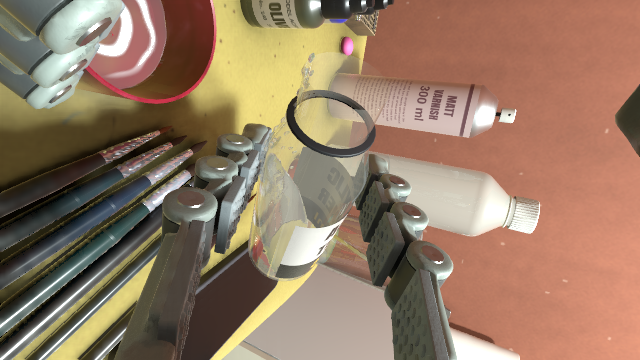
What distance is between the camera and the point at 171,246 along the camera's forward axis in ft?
0.264

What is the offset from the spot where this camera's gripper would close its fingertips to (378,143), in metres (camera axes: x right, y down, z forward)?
(0.228, -0.137, 1.024)

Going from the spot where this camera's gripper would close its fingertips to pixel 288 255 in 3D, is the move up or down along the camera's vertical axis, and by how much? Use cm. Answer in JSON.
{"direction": "down", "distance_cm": 4.5}

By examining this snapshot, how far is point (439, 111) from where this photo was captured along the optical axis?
30.4 centimetres

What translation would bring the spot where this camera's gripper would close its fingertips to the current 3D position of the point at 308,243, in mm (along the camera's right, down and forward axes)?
(-2, 36, 10)

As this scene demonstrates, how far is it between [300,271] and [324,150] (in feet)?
0.355

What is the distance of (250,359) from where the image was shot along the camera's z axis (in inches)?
30.94

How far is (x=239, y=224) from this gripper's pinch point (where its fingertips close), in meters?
0.132

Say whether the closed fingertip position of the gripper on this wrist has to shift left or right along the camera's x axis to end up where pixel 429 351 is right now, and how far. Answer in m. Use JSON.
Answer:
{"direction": "right", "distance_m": 0.029}

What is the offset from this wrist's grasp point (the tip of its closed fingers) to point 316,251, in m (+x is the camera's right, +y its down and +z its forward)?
(0.002, 0.043, 0.025)

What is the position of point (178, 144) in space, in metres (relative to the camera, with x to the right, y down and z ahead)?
(-0.086, -0.022, 0.186)

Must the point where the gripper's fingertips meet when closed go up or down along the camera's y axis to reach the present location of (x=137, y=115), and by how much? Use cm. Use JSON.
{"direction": "up", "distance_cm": 3.1}

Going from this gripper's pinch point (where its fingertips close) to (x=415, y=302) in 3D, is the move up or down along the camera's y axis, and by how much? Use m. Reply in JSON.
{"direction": "down", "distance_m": 0.037}

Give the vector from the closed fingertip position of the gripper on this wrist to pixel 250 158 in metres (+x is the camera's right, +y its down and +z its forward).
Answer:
(-0.024, -0.006, -0.027)

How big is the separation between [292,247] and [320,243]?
1.5cm

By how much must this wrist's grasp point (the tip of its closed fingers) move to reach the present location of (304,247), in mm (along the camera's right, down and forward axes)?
(-5, 38, 13)

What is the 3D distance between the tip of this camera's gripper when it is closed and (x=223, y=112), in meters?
0.101

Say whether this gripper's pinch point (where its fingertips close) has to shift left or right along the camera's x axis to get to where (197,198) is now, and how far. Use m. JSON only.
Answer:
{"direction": "left", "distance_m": 0.032}

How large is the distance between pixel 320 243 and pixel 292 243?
0.016 metres

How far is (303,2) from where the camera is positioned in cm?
18.6
